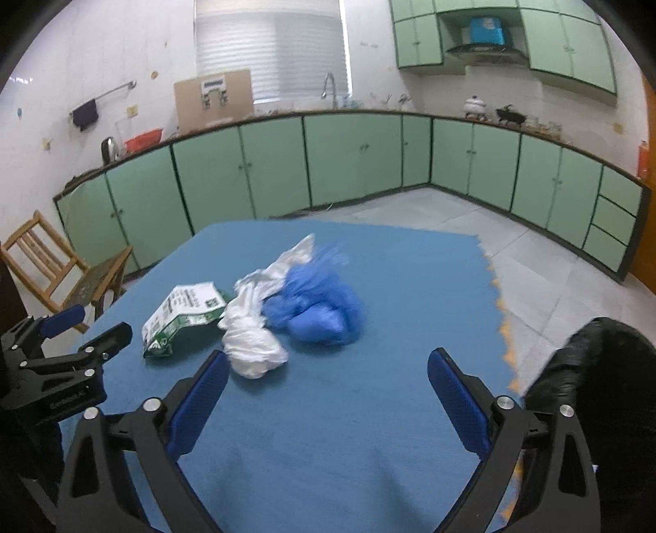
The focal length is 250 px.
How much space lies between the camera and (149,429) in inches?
1.96

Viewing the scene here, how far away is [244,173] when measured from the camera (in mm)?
1451

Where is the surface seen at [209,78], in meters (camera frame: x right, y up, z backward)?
(-0.801, 1.346, -1.139)

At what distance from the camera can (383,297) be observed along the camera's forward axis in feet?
0.926

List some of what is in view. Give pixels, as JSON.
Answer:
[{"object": "black-lined bin", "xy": [595, 369]}]

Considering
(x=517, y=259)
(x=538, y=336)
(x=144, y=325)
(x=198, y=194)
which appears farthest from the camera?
(x=198, y=194)

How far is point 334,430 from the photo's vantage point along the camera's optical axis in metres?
0.164

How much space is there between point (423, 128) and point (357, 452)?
2555 mm

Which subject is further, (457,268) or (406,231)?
(406,231)

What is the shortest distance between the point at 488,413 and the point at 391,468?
0.114 m

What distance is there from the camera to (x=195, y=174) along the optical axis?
1282mm

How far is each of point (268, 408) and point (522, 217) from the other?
2243 mm

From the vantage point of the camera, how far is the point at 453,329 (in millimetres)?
229

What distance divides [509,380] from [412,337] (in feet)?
0.347

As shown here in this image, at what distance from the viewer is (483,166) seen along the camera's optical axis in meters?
1.727

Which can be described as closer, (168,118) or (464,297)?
(464,297)

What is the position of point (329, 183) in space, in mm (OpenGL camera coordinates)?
(5, 720, -1792)

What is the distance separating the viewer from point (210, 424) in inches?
6.59
